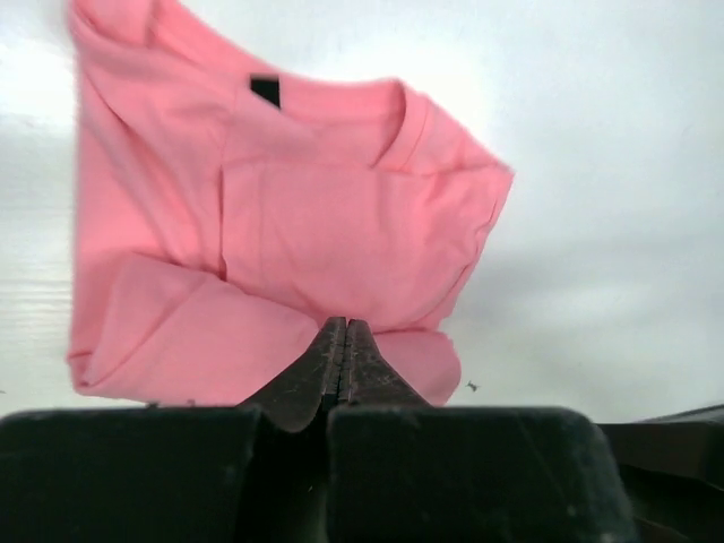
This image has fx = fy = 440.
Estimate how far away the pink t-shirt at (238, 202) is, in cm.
26.3
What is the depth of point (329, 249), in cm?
28.2
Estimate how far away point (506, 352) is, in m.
0.367
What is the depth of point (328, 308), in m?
0.293
